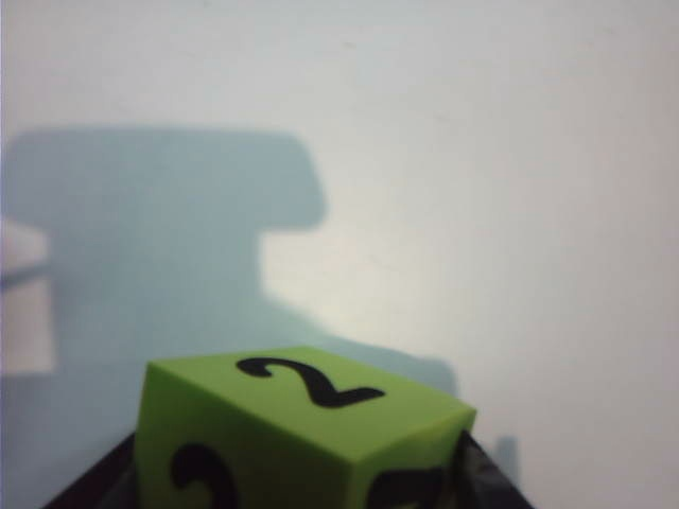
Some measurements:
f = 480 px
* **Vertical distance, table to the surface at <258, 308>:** 0.0 cm
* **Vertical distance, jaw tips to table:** 3.4 cm
